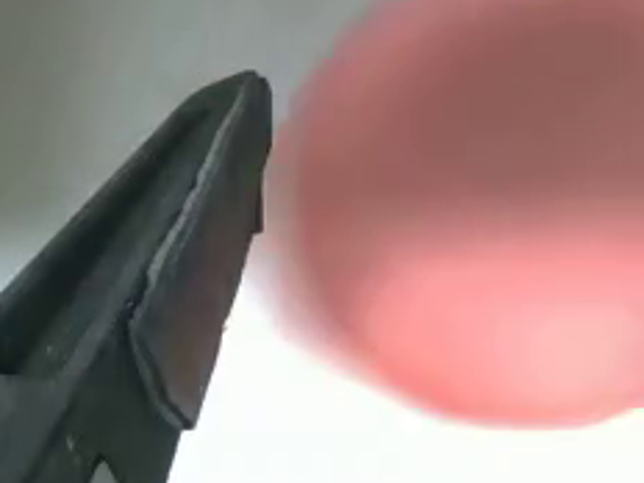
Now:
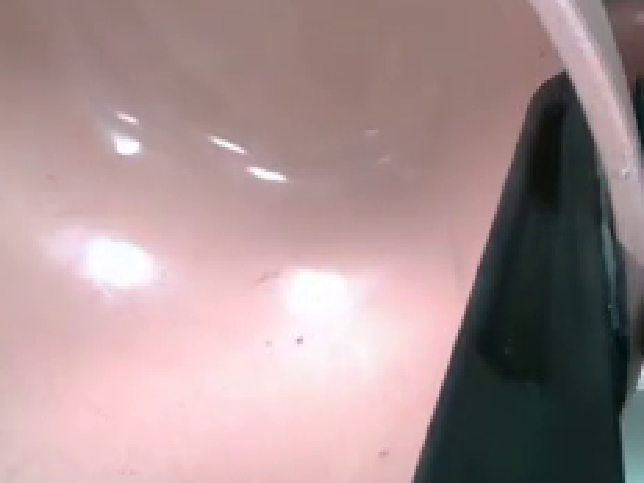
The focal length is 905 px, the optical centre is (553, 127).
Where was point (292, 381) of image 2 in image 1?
out of view
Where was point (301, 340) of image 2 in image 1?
out of view
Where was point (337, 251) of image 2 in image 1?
out of view
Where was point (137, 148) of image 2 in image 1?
out of view
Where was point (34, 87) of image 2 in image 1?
out of view
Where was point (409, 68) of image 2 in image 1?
out of view
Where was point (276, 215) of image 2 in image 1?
out of view
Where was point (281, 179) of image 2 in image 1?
out of view
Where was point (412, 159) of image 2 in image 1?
out of view
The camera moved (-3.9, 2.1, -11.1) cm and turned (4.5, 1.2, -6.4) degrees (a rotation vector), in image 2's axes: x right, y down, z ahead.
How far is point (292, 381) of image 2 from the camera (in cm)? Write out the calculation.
In image 1: out of view, so can't triangulate
Estimated depth ≈ 16.4 cm
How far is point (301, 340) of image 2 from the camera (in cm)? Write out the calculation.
In image 1: out of view, so can't triangulate
Estimated depth ≈ 16.7 cm
